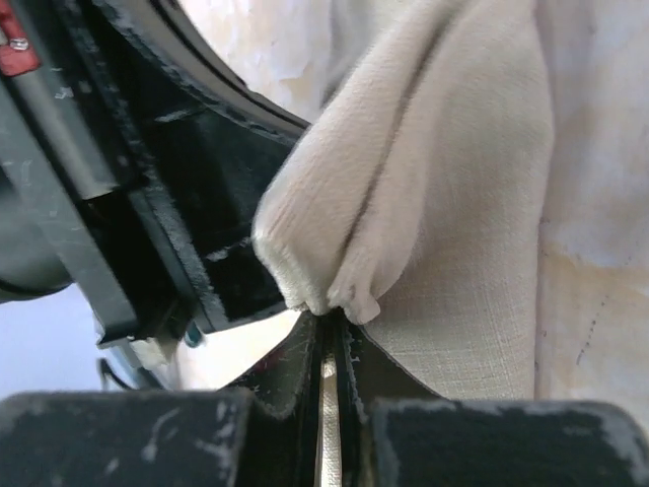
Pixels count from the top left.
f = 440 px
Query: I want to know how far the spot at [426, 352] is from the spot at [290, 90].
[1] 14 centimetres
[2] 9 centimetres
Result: [1] 14 centimetres
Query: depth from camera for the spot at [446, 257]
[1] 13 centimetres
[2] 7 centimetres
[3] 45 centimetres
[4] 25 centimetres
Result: [1] 13 centimetres
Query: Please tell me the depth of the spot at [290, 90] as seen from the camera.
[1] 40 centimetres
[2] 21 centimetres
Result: [2] 21 centimetres
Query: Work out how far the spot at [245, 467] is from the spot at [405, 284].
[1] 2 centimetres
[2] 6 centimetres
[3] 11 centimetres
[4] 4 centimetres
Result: [3] 11 centimetres
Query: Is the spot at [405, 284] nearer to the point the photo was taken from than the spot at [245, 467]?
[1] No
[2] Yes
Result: [1] No
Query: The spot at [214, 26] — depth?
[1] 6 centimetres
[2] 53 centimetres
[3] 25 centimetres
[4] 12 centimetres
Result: [3] 25 centimetres
